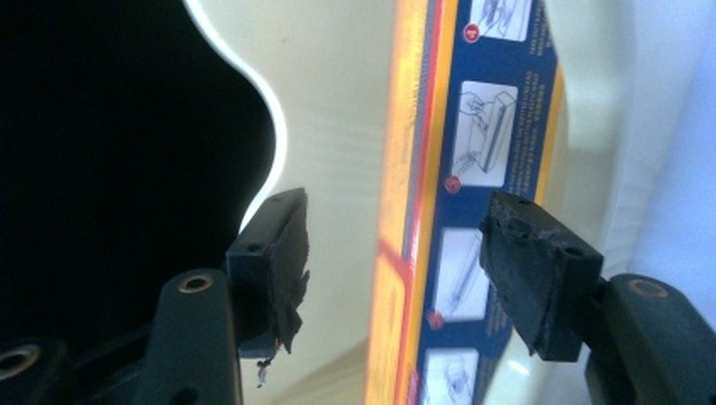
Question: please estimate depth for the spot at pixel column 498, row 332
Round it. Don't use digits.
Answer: Six inches

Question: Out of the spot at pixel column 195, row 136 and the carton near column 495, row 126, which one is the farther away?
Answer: The spot at pixel column 195, row 136

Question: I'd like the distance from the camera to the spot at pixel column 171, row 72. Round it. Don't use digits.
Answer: Eight inches

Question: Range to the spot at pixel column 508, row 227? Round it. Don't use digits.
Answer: Four inches

